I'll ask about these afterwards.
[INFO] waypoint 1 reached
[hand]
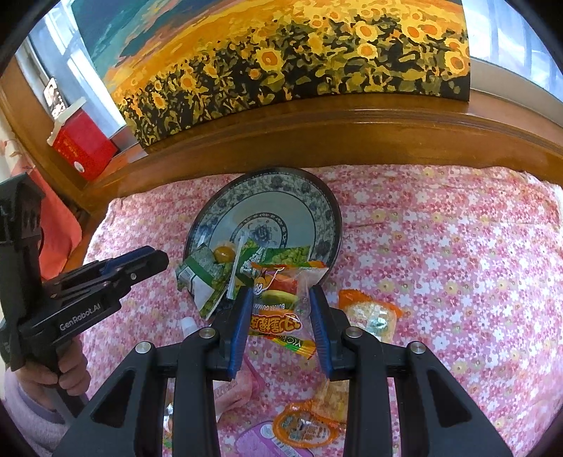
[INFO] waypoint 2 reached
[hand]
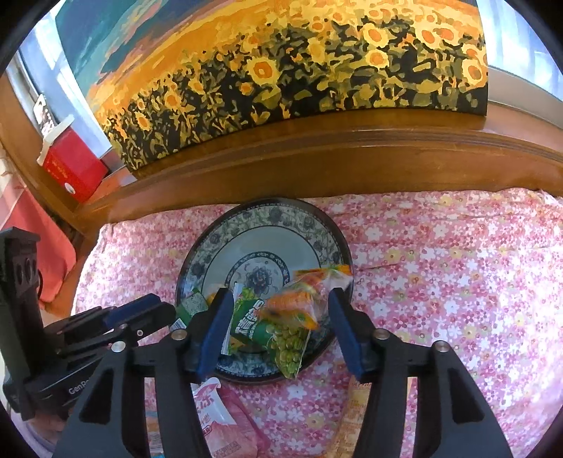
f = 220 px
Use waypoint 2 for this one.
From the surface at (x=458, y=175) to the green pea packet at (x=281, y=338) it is twenty centimetres.
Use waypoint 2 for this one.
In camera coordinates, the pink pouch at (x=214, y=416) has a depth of eleven centimetres.
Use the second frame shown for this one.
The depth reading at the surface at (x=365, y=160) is sixteen centimetres.
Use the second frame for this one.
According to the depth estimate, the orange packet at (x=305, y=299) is fourteen centimetres from the camera.
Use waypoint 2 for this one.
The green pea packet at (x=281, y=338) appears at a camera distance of thirteen centimetres.
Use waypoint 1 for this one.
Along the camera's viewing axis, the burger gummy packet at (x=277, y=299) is eleven centimetres out.
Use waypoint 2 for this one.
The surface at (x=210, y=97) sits eighteen centimetres from the camera.
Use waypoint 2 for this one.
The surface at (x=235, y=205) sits twenty-four centimetres from the camera.
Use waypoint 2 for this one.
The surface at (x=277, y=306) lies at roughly fourteen centimetres from the camera.
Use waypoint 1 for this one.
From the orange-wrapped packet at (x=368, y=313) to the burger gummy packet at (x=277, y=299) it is seven centimetres.
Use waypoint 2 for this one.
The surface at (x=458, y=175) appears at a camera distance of fourteen centimetres.
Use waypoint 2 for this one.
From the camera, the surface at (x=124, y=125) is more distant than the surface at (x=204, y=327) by thirteen centimetres.
